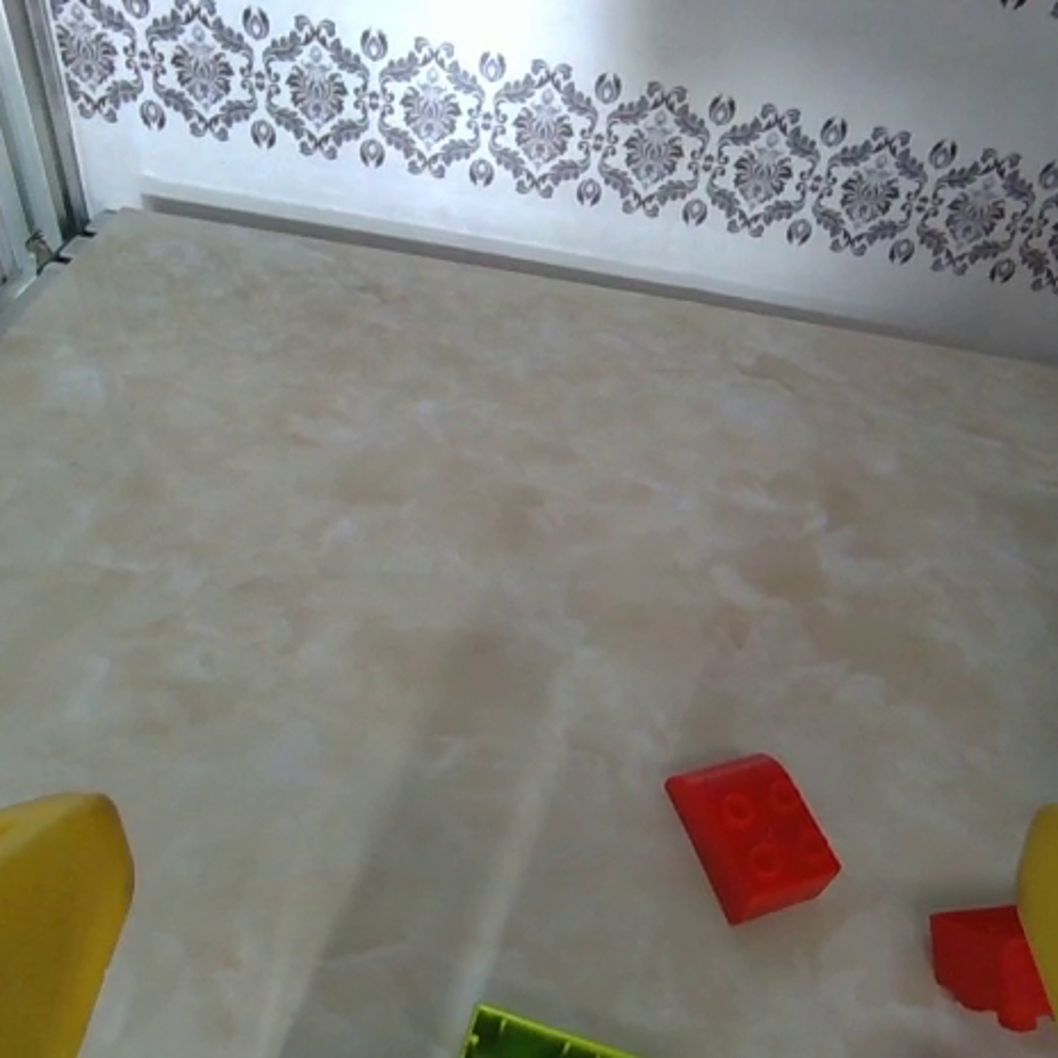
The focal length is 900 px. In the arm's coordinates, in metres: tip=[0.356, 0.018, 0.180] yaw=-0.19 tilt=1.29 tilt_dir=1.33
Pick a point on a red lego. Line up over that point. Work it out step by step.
Red lego: at (753, 835)
Spot straight below the gripper: below the image
Error right in the image: about 0.078 m
Error up in the image: about 0.084 m
Image right, in the arm's axes = (cos(yaw), sin(yaw)) = (cos(-0.19), sin(-0.19)) = (0.982, -0.189)
Image up, in the arm's axes = (-sin(yaw), cos(yaw)) = (0.189, 0.982)
Move = error right * image right + error up * image up = 0.078 * (0.982, -0.189) + 0.084 * (0.189, 0.982) = (0.092, 0.068) m
Goal = tip + move = (0.356, 0.018) + (0.092, 0.068) = (0.448, 0.086) m
Length of the move = sqrt(0.092^2 + 0.068^2) = 0.114 m
Lined up before the move (within 0.02 m)? 0.114 >= 0.02, so no
